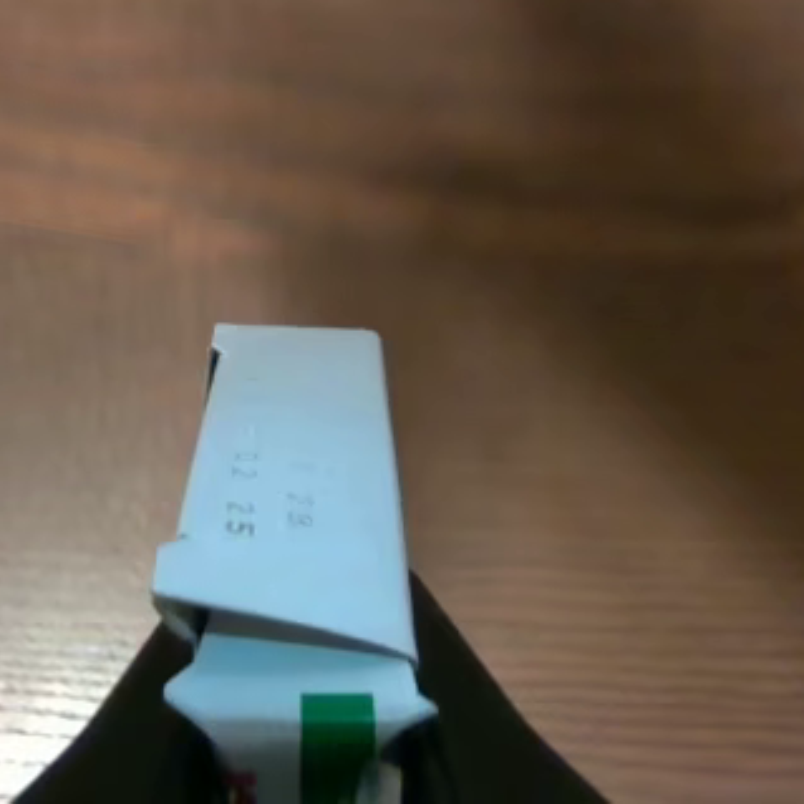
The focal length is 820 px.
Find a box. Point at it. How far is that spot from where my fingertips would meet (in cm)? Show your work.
Where the fingertips would meet: pixel (288, 647), depth ≈ 9.5 cm
Box: pixel (283, 568), depth ≈ 7.8 cm
Forward = object depth − fingertip depth = 7.8 − 9.5 = -1.7 cm
Right of the fingertips ≈ 0.0 cm
Down from the fingertips ≈ -1.4 cm
Total distance = √(forward² + right² + down²) = √((-1.7)² + 0.0² + (-1.4)²) = 2.2 cm
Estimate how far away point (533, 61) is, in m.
0.243
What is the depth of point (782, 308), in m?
0.236
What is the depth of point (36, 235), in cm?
23.8
